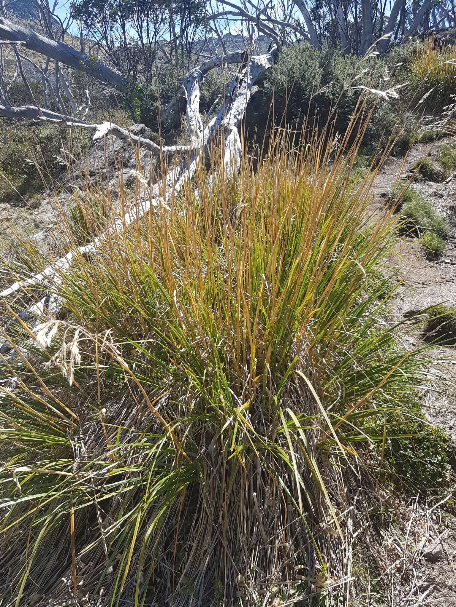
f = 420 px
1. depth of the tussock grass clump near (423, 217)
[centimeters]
Depth: 302 cm.
